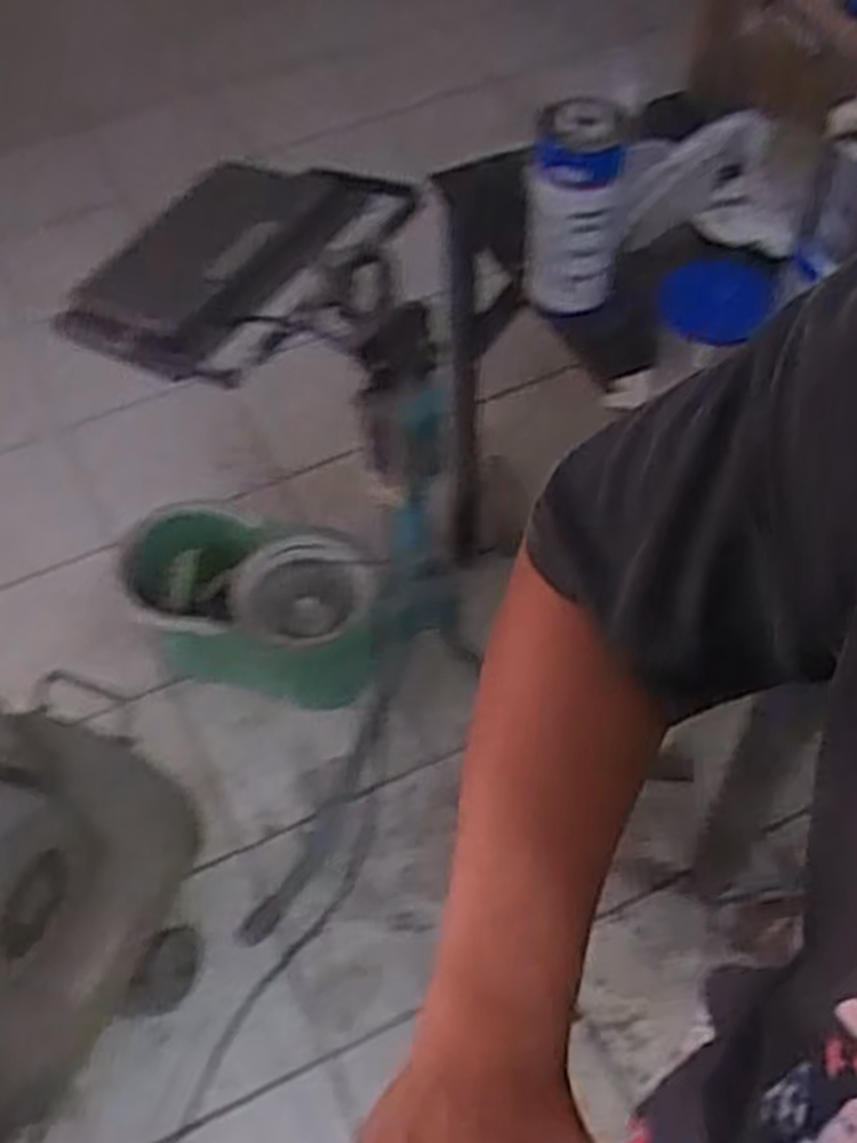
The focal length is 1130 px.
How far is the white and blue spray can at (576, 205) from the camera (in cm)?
108.7
